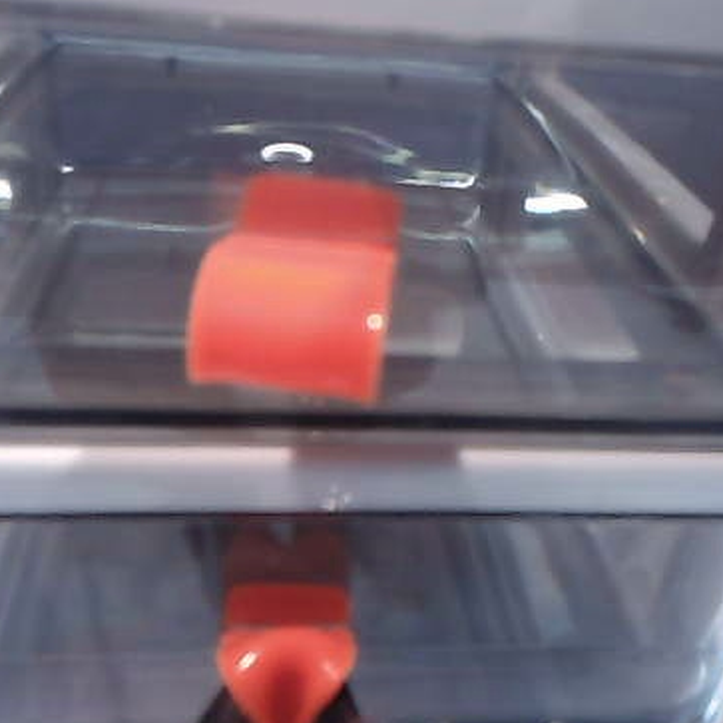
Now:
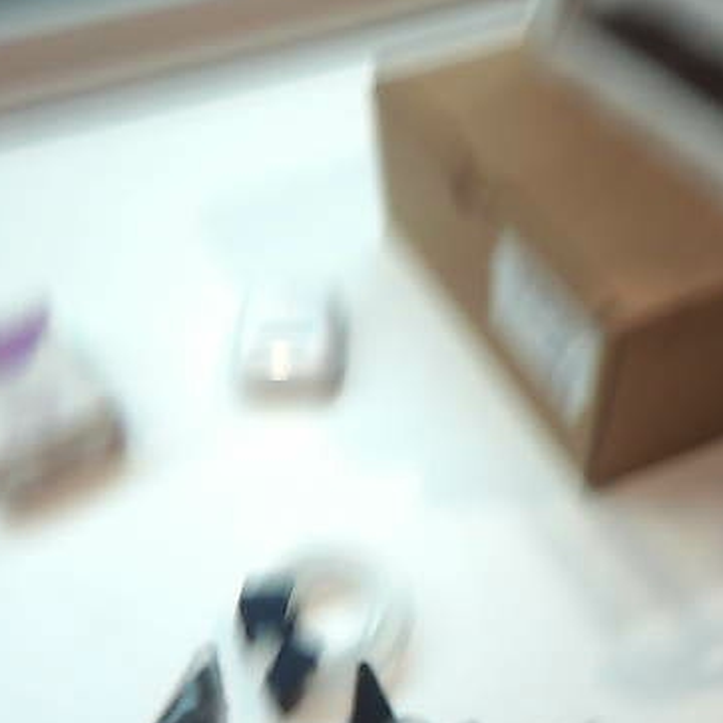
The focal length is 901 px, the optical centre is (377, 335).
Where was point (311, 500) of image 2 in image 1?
out of view
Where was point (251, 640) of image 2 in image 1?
out of view
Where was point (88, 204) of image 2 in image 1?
out of view
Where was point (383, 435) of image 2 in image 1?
out of view
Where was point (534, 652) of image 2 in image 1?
out of view
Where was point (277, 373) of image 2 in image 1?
out of view
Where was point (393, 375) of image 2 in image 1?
out of view
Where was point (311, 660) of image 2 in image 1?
out of view
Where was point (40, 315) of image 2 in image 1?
out of view
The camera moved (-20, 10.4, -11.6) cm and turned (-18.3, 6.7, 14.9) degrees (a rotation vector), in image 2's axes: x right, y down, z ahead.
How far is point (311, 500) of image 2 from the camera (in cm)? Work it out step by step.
Match in image 1: out of view, so can't triangulate
Depth ~ 32.8 cm
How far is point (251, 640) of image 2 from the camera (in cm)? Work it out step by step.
Match in image 1: out of view, so can't triangulate
Depth ~ 28.5 cm
